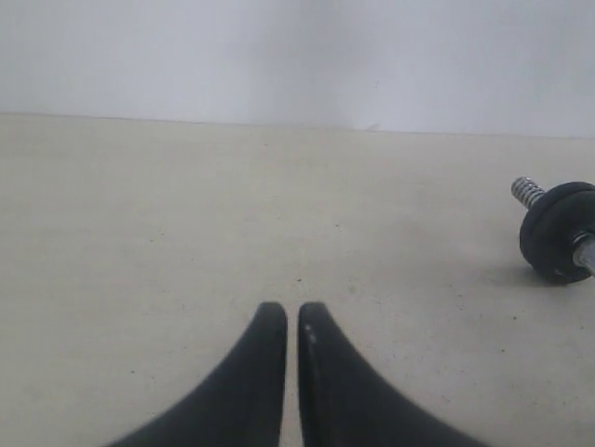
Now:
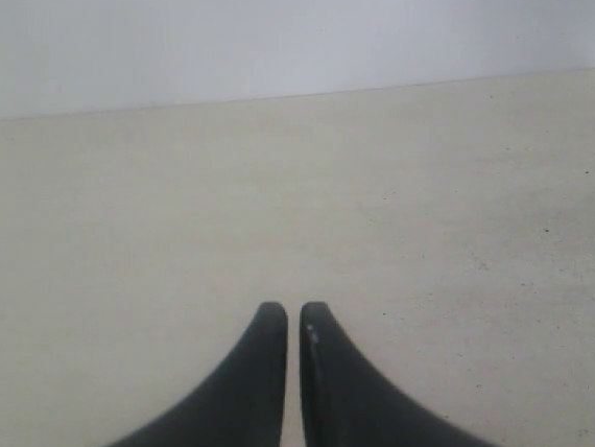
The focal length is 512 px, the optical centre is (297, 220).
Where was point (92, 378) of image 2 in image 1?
out of view
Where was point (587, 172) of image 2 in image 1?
[338, 225]
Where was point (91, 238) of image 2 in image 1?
out of view
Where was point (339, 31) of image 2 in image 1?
[119, 58]
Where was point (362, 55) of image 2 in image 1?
[143, 86]
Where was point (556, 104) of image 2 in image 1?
[320, 159]
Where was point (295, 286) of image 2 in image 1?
[34, 345]
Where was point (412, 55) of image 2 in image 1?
[195, 94]
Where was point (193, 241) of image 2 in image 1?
out of view
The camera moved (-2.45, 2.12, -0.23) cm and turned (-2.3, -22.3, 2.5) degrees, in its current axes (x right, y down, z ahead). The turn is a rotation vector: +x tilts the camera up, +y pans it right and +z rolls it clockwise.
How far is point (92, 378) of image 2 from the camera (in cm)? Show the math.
In image 1: out of view, so can't triangulate
Depth by eye: about 33.1 cm
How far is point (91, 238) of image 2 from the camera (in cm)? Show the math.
In image 1: out of view, so can't triangulate
Depth by eye: about 45.7 cm
